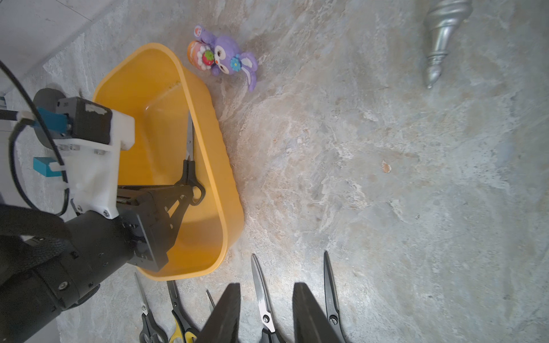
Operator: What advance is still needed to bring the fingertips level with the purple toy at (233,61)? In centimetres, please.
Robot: about 18.8 centimetres
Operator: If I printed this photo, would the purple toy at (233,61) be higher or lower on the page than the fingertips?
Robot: higher
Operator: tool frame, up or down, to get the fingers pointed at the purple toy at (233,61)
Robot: up
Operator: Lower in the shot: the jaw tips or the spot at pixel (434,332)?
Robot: the spot at pixel (434,332)
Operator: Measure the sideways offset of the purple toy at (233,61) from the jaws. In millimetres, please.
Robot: 39 millimetres to the left
